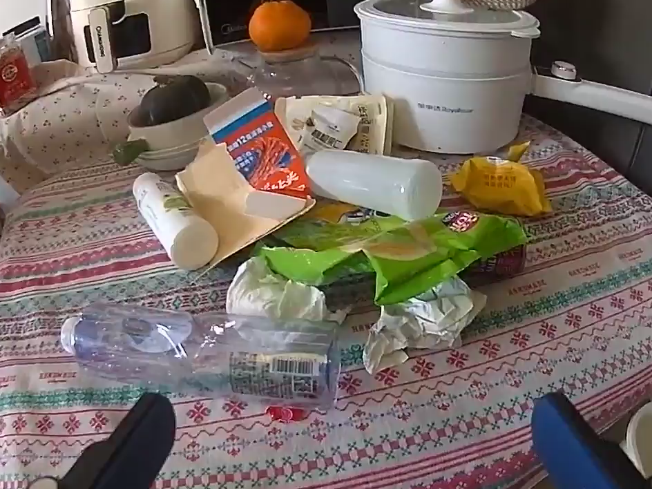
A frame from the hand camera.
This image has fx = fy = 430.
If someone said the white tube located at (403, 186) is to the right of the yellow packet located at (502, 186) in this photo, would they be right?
no
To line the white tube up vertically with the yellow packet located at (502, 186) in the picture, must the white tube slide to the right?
yes
